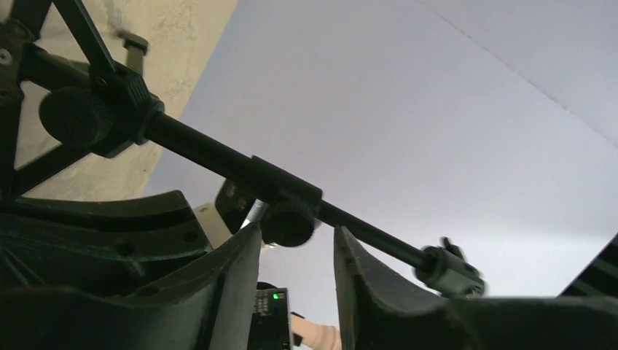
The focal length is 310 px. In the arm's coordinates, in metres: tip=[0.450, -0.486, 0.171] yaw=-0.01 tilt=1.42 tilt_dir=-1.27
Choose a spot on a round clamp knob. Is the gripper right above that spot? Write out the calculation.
Round clamp knob: at (289, 222)
Spot straight below the gripper: (81, 140)
Gap right in the image: about 0.007 m
Gap up in the image: about 0.007 m, ignoring height (the point only appears below the landing spot because of the viewpoint)
Image right, in the arm's axes = (cos(yaw), sin(yaw)) = (cos(-0.01), sin(-0.01)) = (1.000, -0.010)
Image up, in the arm's axes = (-sin(yaw), cos(yaw)) = (0.010, 1.000)
Move = gap right * image right + gap up * image up = 0.007 * (1.000, -0.010) + 0.007 * (0.010, 1.000) = (0.007, 0.007) m
Target = tip + move = (0.450, -0.486) + (0.007, 0.007) = (0.457, -0.479) m
Length of the move = sqrt(0.007^2 + 0.007^2) = 0.010 m
Lined up (within 0.02 m)? 0.010 < 0.02, so yes
